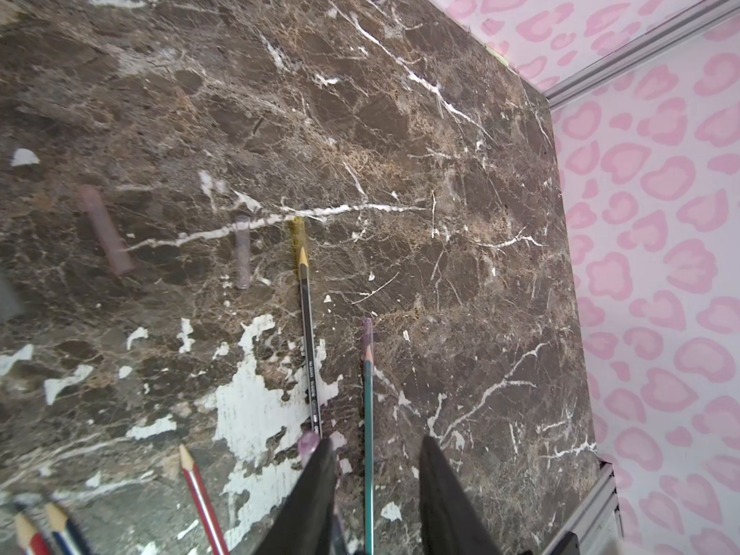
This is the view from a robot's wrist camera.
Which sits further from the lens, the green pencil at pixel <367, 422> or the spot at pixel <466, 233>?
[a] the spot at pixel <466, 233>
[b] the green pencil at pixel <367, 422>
[a] the spot at pixel <466, 233>
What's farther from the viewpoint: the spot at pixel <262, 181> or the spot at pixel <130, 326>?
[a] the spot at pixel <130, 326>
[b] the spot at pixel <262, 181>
[b] the spot at pixel <262, 181>
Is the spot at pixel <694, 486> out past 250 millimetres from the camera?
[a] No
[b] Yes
[b] Yes
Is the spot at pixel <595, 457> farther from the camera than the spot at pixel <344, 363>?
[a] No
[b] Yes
[b] Yes
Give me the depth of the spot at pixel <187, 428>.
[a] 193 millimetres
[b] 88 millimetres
[a] 193 millimetres
